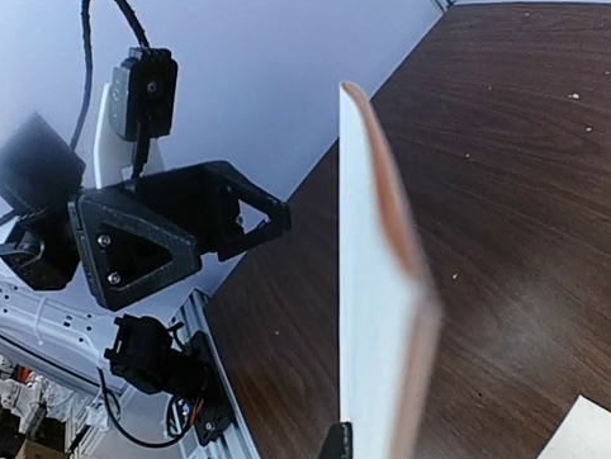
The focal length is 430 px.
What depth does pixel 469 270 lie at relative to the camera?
37.9cm

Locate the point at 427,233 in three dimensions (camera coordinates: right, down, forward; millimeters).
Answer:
(129, 5, 441)

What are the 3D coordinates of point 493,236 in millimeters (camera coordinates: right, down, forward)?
(176, 8, 377)

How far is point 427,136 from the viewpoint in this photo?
530 mm

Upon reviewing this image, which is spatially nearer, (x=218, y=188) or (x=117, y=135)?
(x=117, y=135)

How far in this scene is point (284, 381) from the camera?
18.86 inches

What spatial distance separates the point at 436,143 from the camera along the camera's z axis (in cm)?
50.7

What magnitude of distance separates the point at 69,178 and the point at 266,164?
46.2cm

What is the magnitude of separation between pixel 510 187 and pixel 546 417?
228 mm

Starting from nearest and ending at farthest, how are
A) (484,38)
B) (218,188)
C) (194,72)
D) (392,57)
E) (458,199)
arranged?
(218,188) < (458,199) < (484,38) < (194,72) < (392,57)

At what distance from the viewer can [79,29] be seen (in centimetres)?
53.3

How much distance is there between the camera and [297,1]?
2.136 feet

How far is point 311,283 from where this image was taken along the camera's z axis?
1.780 feet

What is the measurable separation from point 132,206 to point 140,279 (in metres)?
0.037

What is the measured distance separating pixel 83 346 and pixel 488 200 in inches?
19.56

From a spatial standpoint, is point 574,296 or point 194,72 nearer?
point 574,296

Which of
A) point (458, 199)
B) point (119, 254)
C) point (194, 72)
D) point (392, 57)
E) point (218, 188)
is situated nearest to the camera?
point (119, 254)

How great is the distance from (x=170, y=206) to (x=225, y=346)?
394mm

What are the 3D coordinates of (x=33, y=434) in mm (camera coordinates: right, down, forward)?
(-916, 680, 1130)

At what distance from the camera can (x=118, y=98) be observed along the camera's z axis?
222 millimetres

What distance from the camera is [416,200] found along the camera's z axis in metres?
0.481

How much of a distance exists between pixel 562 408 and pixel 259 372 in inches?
14.32

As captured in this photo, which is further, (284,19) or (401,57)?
(401,57)
